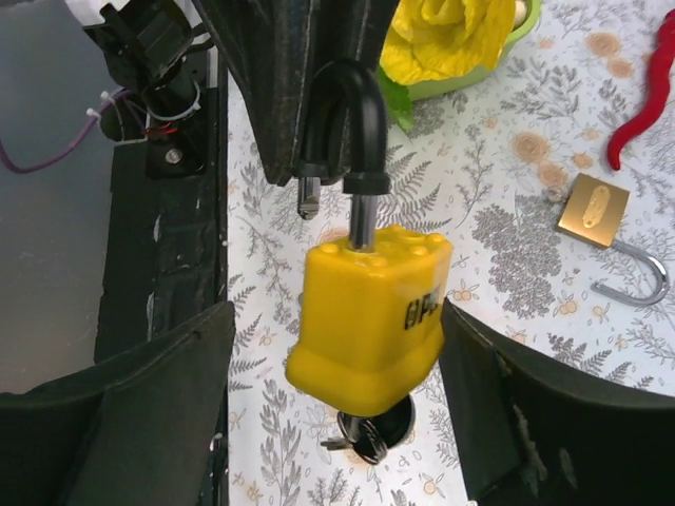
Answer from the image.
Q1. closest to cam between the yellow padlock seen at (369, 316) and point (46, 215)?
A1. The yellow padlock seen at (369, 316)

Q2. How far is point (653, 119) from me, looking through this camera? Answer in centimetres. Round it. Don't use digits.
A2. Forty-three centimetres

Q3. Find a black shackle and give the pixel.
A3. (349, 95)

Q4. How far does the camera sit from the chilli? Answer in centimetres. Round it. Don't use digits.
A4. Forty-four centimetres

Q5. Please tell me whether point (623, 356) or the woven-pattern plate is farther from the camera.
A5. No woven-pattern plate in this image

